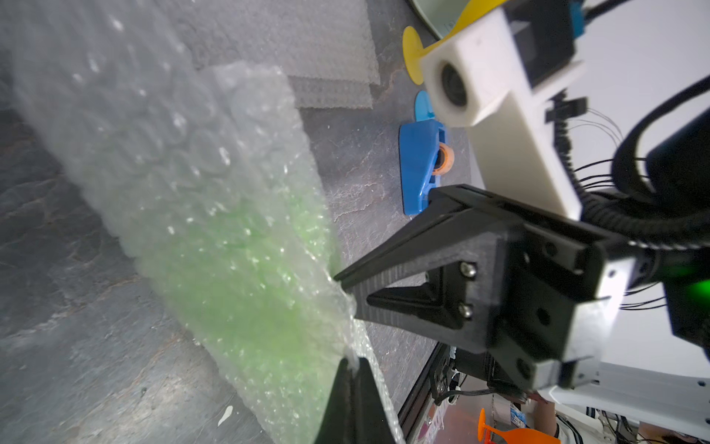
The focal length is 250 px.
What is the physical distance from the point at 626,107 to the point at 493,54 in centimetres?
61.6

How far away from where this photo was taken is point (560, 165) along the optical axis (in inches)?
3.91

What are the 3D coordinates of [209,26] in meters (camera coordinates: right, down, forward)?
(-0.085, -0.110, 0.148)

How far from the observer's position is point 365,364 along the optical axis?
0.281 ft

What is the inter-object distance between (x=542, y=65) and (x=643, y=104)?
60.1 centimetres

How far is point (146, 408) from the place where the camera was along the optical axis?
13.3 cm

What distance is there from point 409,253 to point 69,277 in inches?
6.06

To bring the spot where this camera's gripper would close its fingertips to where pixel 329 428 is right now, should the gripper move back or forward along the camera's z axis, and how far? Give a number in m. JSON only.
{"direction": "back", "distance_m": 0.034}

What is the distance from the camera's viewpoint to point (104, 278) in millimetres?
120

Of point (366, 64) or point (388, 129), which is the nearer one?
point (366, 64)

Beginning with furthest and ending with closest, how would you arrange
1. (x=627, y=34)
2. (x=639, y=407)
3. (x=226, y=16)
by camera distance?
(x=627, y=34) > (x=639, y=407) > (x=226, y=16)

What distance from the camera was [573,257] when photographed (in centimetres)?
9.1

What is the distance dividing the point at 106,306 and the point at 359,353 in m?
0.13

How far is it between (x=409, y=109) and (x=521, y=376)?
0.33m

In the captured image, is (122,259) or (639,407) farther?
(639,407)

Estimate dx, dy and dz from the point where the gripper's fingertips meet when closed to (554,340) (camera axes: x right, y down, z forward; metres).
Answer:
(0.083, -0.005, 0.007)

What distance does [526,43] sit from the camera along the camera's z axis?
0.09 m

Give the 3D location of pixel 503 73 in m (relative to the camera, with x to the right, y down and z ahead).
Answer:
(0.053, -0.049, 0.086)

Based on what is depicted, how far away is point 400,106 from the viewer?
1.109 ft

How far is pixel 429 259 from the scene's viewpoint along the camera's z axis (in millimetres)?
108

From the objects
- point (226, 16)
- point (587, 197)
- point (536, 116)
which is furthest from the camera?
point (226, 16)

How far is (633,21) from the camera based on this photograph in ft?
1.39

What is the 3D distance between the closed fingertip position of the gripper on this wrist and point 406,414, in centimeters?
34.5

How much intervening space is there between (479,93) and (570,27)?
39 millimetres

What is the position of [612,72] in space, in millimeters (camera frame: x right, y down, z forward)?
(483, -262, 458)

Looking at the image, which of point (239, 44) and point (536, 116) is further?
point (239, 44)

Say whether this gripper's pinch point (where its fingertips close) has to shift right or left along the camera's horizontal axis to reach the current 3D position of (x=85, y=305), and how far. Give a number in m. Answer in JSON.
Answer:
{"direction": "left", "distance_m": 0.125}
